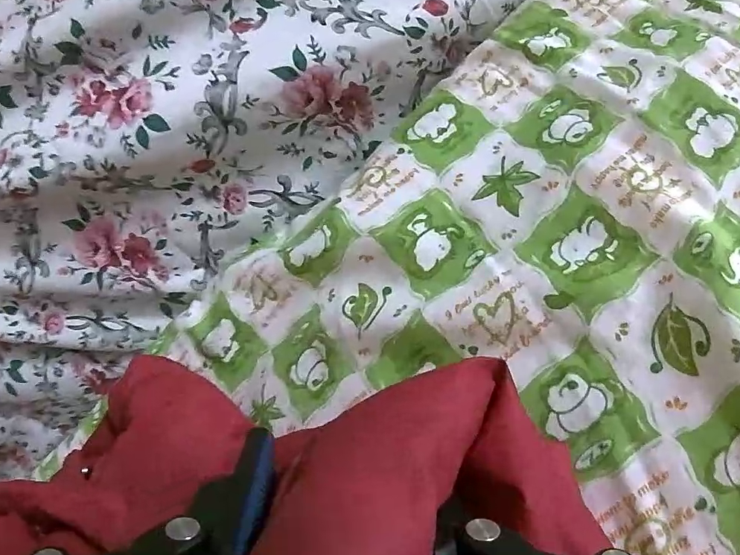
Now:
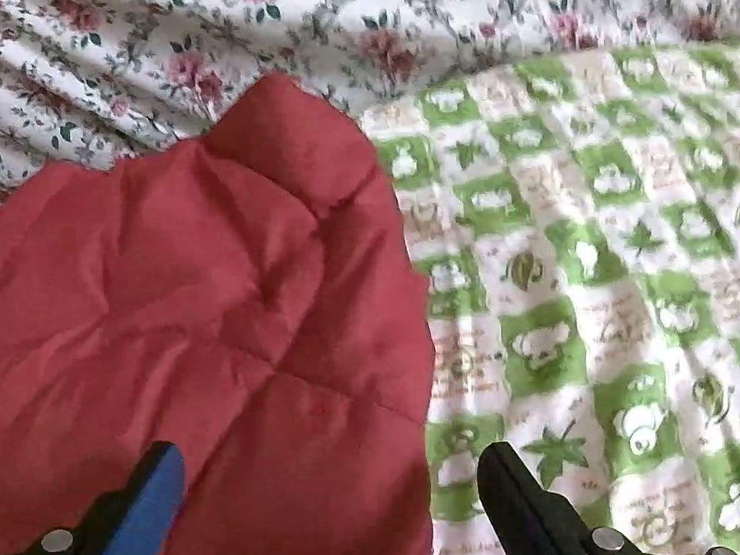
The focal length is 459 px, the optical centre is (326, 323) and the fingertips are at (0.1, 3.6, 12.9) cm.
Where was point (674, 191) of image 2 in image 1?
out of view
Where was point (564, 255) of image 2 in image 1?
[723, 287]
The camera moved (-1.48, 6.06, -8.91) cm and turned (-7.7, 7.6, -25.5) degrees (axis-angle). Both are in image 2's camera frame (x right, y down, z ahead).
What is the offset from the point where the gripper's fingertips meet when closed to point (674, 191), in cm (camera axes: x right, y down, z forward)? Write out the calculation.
In image 1: out of view, so can't triangulate
Depth by eye: about 20.4 cm
Right of the camera: about 20.4 cm
Down from the camera: about -7.7 cm
Offset = (right, down, depth) - fingertips = (20.4, -7.7, 20.4) - (0.1, 3.6, 12.9) = (20.3, -11.3, 7.5) cm
Would closing now pinch that exact spot? no
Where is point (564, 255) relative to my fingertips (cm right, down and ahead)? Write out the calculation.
In image 1: (723, 287)
Lens distortion: too large to triangulate
Depth by eye: about 20.9 cm
Right of the camera: about 12.1 cm
Down from the camera: about -3.4 cm
Offset = (right, down, depth) - fingertips = (12.1, -3.4, 20.9) - (0.1, 3.6, 12.9) = (12.0, -7.0, 8.0) cm
Would closing now pinch that exact spot? no
